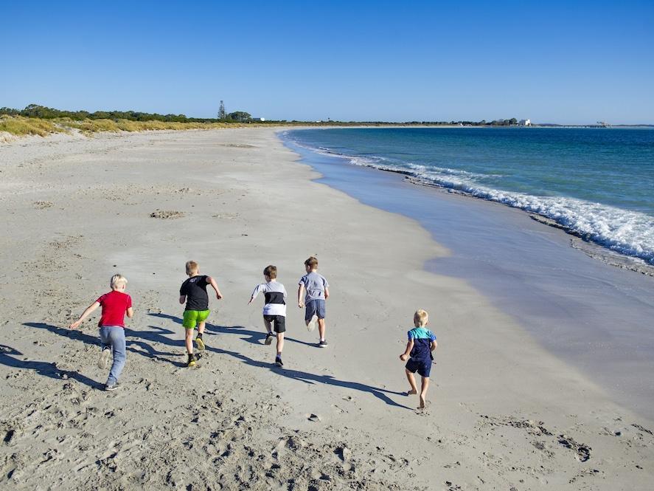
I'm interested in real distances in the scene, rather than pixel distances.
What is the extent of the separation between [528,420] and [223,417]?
3288 mm

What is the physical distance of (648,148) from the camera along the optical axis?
2744 inches

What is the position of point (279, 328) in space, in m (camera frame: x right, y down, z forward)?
(-0.65, 1.12, 6.75)

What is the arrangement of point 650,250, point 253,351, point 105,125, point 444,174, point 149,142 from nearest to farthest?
point 253,351 → point 650,250 → point 444,174 → point 149,142 → point 105,125

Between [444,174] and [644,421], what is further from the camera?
[444,174]

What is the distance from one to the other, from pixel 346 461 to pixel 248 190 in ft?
53.2

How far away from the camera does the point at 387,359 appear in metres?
6.80

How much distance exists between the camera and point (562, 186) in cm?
2758

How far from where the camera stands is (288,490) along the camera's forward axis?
4.22 meters

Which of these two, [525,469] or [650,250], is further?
[650,250]

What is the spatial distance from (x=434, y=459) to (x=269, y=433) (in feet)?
5.29

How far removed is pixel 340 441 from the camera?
4924 mm

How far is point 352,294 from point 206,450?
4855 millimetres

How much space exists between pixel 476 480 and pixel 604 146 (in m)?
81.1

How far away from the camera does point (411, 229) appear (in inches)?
592

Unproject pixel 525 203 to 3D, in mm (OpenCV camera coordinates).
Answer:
(8530, -1809, 21675)

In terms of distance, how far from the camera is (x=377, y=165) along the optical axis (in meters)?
39.4

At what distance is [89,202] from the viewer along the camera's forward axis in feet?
52.2

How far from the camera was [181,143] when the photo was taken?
48.3m

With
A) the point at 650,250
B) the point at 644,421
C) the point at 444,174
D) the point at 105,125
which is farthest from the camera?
the point at 105,125

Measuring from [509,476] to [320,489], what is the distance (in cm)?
175

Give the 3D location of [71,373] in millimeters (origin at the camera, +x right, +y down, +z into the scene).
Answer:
(-3047, 1532, 5955)
